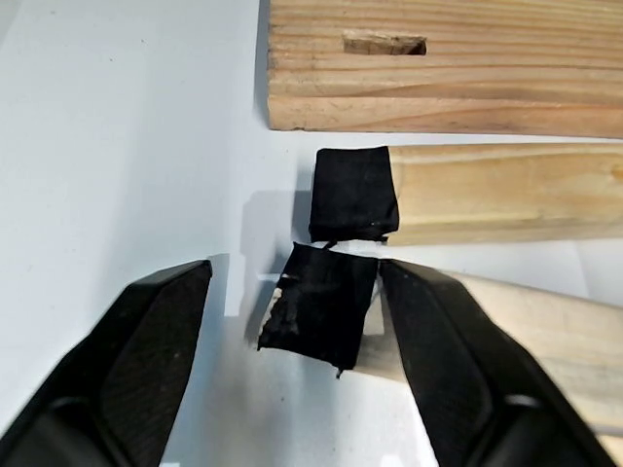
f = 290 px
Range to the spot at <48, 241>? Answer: 112 mm
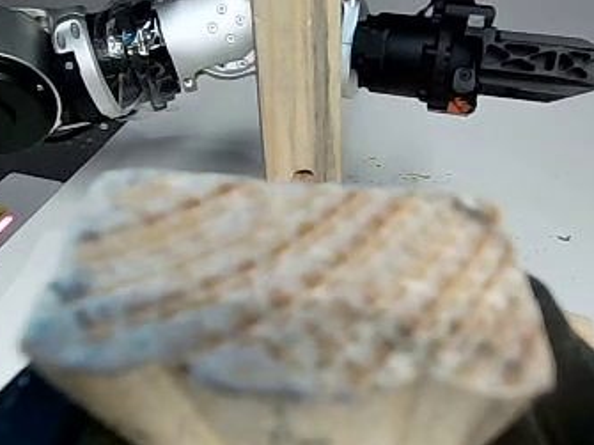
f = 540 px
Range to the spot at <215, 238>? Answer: 62 mm
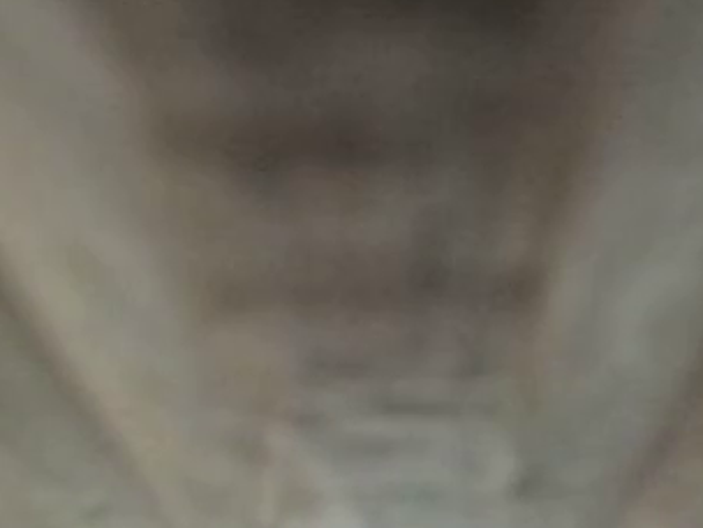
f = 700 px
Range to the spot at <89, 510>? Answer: 45 mm
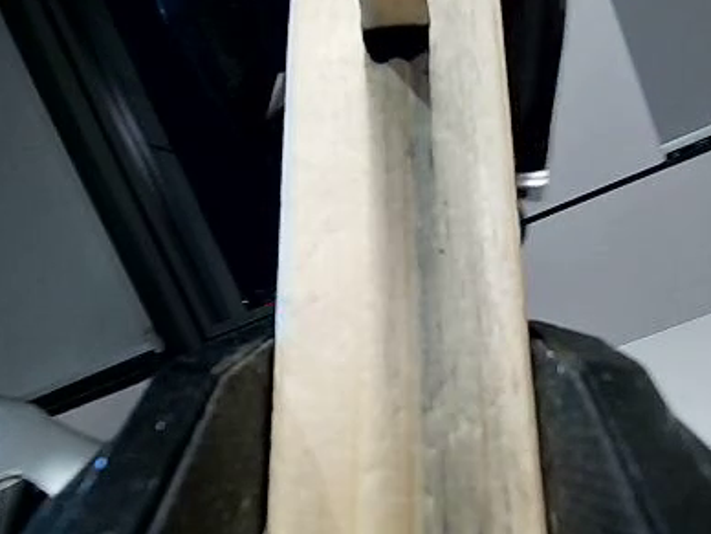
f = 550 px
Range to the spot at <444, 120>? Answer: 97 mm
